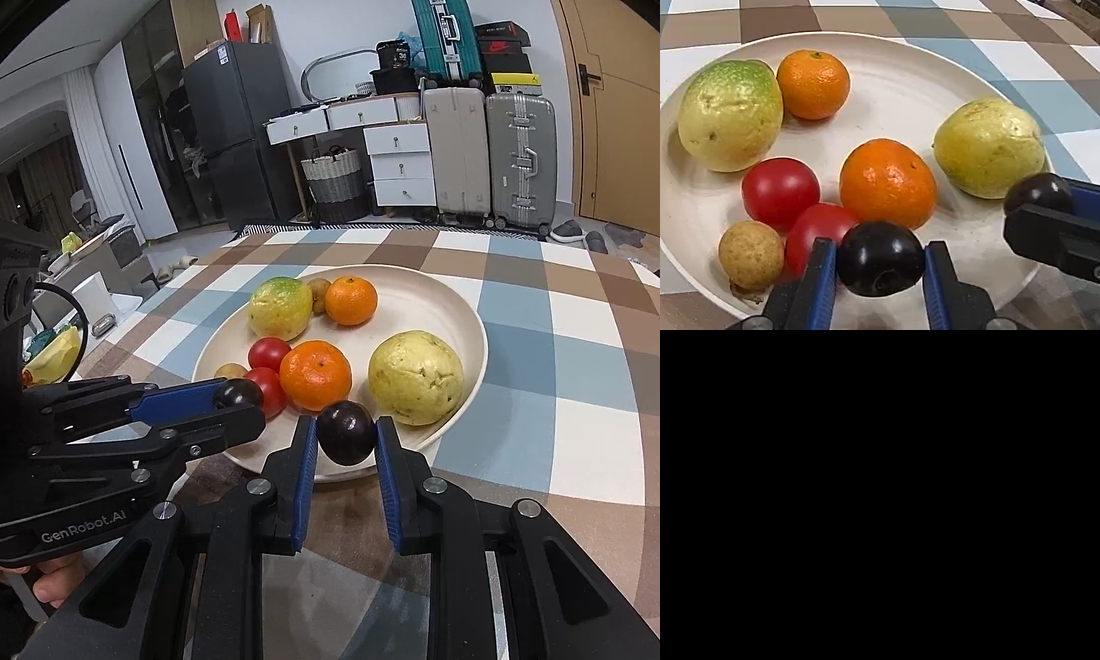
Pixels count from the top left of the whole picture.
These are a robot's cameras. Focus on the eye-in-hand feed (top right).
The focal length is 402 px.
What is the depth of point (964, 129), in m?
0.182
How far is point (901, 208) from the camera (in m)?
0.152
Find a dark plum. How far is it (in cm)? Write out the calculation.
Position in the image: (882, 259)
Endpoints: (880, 221), (880, 297)
Size in the image = 297 - 221 = 76 px
True size ≈ 2.3 cm
Depth = focal length × true size / size in the image = 402 × 2.3 / 76 = 12.2 cm
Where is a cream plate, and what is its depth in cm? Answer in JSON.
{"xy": [930, 91], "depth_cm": 24.6}
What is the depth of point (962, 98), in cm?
24.1
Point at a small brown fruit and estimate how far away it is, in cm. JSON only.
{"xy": [751, 255], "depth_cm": 12.6}
